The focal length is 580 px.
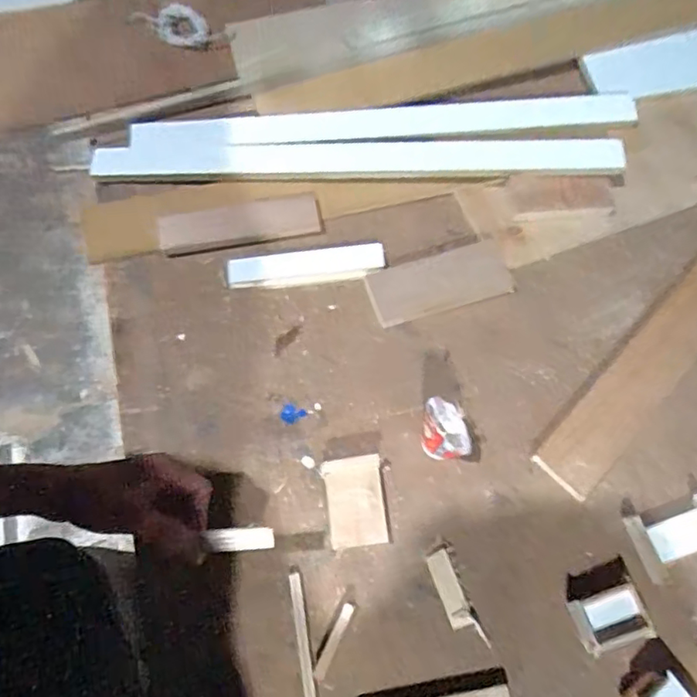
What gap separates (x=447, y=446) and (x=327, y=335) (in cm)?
21.5

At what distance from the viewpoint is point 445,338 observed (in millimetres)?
720

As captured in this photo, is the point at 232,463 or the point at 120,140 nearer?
the point at 232,463

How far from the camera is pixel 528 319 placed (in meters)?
0.722

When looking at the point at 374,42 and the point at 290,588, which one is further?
the point at 374,42

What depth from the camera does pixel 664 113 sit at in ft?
2.643

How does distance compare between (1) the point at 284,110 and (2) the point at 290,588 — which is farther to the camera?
(1) the point at 284,110

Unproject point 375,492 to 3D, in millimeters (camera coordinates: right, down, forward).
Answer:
(30, 156, 622)

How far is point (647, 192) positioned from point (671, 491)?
0.395m

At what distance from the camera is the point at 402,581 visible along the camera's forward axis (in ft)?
1.960

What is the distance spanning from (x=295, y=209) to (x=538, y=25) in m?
0.446

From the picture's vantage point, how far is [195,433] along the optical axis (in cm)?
68.1

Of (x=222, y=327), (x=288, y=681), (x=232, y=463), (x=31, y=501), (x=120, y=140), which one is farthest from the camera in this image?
(x=120, y=140)

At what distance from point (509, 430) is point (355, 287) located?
0.262 meters

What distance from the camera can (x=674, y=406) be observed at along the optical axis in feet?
2.179

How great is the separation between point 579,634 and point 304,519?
29.9 centimetres

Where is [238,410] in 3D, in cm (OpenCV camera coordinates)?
(-13.3, 7.5, 69.3)

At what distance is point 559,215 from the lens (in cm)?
77.0

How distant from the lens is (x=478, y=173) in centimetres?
77.5

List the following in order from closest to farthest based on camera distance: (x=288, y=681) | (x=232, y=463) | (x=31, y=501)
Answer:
(x=31, y=501) < (x=288, y=681) < (x=232, y=463)

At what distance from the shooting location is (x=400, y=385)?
0.701 meters

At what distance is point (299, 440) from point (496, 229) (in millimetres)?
386

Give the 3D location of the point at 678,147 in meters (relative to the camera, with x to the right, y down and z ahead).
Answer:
(0.456, -0.278, 0.796)
